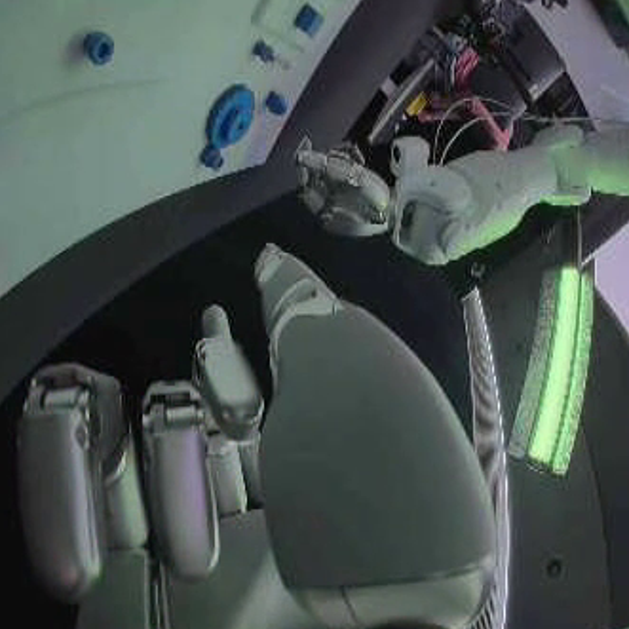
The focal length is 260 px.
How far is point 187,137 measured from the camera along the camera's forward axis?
0.216 metres

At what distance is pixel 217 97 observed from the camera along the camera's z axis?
21.2 centimetres

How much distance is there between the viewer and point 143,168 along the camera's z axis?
0.189 m

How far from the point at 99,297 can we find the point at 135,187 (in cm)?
13.0

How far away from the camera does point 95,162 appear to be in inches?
5.38

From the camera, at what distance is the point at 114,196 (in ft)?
0.584

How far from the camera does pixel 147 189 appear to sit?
8.37 inches

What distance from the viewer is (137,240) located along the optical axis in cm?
25.4

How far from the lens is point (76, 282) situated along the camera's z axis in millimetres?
189

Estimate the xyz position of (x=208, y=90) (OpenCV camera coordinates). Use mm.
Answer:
(-92, -169, 193)

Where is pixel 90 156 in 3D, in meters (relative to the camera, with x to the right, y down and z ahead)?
(-0.156, -0.098, 0.129)

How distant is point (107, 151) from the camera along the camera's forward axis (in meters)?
0.141

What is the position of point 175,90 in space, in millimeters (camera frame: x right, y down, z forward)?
(-106, -150, 162)
